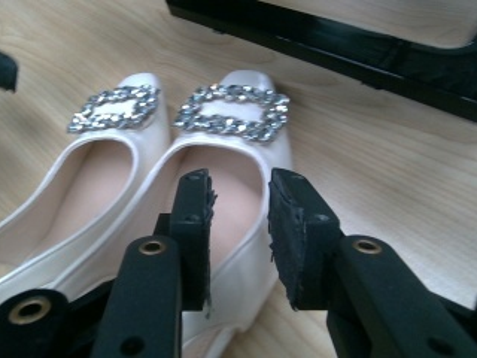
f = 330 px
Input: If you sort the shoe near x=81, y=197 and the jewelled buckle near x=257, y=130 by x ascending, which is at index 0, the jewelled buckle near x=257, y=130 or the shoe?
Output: the shoe
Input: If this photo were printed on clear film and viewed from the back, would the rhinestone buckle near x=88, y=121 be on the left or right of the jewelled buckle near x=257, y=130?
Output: right
